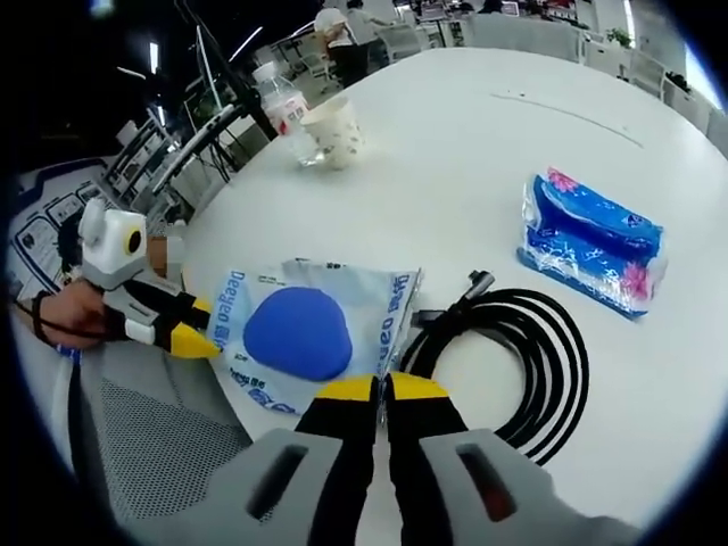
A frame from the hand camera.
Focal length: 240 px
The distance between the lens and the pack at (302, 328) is 17.8 cm.
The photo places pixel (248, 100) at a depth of 47.1 cm.
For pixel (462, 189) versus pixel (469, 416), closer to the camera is pixel (469, 416).
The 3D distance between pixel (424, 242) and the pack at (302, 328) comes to 12.0 cm.
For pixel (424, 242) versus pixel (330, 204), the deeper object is pixel (330, 204).
